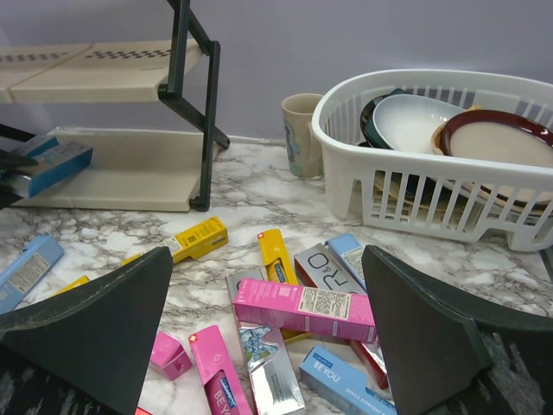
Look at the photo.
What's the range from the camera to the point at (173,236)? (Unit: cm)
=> Depth: 52.3 centimetres.
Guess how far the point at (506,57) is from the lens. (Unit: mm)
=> 605 millimetres, roughly.
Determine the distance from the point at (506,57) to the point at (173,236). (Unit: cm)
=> That's roughly 66.0 centimetres.
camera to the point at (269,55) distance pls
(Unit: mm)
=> 695 millimetres from the camera.
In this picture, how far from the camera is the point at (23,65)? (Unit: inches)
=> Looks like 23.7 inches.
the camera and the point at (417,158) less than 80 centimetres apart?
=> yes
